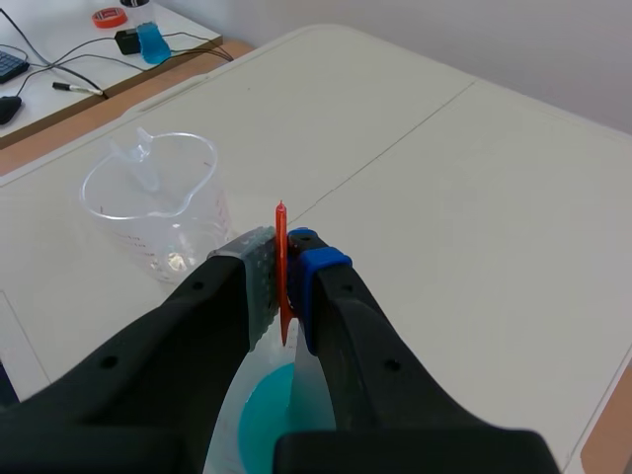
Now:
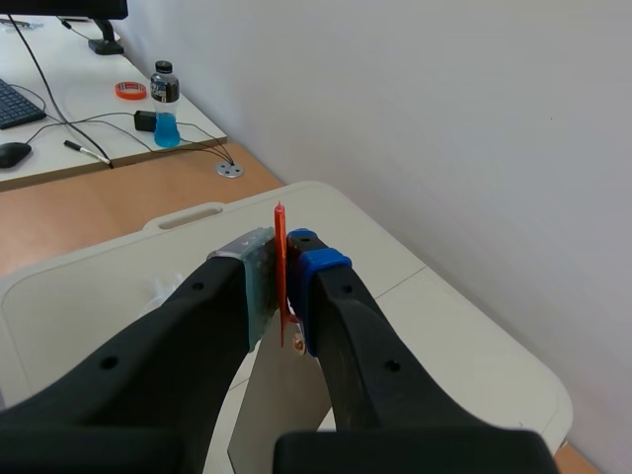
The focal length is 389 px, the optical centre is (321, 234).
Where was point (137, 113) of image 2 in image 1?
[118, 34]
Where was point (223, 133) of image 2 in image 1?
[216, 33]
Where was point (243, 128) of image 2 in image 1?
[235, 18]
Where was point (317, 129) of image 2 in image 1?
out of view
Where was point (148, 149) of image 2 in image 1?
[140, 70]
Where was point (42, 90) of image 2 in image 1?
[20, 41]
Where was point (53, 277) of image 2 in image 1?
[23, 187]
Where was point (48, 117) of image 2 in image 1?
[32, 65]
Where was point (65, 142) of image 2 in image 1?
[53, 85]
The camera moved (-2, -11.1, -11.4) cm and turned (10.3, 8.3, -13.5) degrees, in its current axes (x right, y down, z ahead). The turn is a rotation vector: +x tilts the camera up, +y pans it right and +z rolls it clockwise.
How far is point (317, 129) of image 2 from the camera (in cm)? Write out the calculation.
Match in image 1: out of view, so can't triangulate
Estimated depth ≈ 91.5 cm
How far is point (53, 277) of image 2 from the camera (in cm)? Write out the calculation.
Match in image 1: (23, 187)
Lens distortion: too large to triangulate
Estimated depth ≈ 46.4 cm
